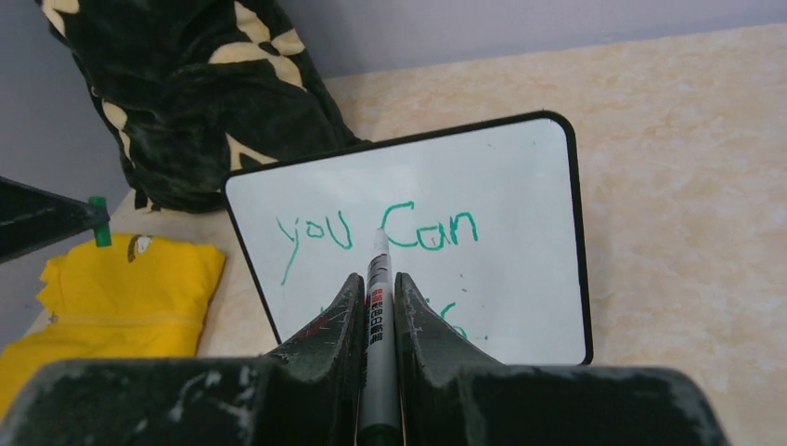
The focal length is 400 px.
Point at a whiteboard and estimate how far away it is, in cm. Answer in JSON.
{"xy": [468, 190], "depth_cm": 29.4}
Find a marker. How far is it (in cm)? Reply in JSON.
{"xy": [380, 415], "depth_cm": 8.0}
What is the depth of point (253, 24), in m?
0.52
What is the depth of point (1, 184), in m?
0.27
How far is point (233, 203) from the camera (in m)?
0.37
